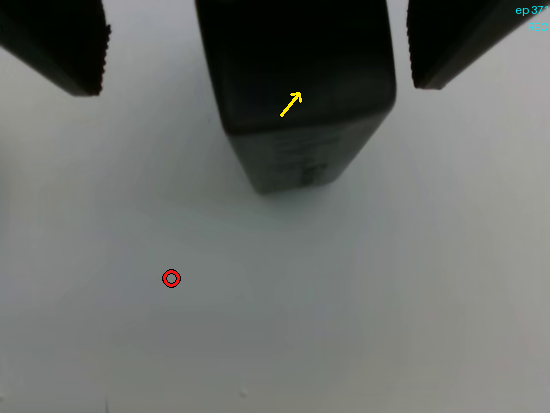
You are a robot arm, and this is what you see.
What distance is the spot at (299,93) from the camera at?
100 mm
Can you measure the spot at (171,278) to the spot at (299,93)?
93 mm
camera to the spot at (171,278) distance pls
171 mm
